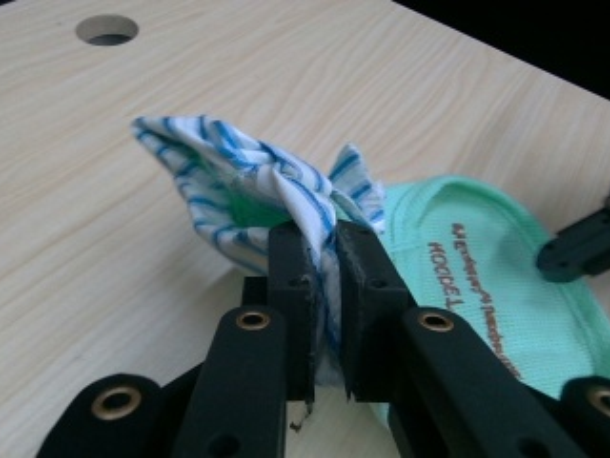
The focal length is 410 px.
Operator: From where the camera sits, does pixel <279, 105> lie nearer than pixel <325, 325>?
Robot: no
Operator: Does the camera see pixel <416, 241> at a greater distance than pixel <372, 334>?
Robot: yes
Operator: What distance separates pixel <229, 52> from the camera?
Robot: approximately 33.7 cm
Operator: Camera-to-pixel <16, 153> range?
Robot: approximately 24.0 cm
